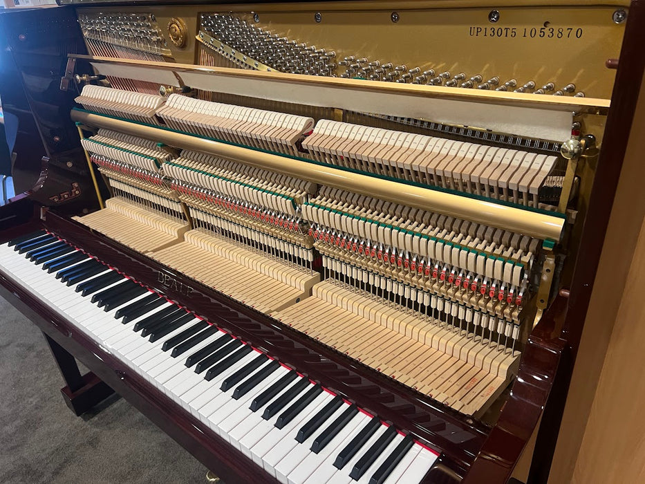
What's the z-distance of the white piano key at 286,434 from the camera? Roughly 71.9 cm
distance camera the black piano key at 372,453 Roughly 67.9 cm
